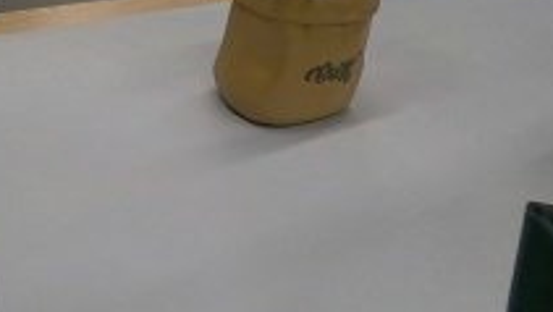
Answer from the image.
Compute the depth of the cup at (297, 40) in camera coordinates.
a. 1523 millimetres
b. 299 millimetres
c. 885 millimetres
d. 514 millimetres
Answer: b. 299 millimetres
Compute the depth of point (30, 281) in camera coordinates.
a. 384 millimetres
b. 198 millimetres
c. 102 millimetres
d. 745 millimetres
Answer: b. 198 millimetres
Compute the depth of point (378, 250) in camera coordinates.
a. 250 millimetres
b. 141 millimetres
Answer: a. 250 millimetres
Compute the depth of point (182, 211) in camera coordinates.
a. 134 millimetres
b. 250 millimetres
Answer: b. 250 millimetres
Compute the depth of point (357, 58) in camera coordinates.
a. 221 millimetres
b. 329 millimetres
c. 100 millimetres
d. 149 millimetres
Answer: b. 329 millimetres
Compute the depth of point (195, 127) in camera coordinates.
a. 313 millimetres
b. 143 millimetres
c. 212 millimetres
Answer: a. 313 millimetres
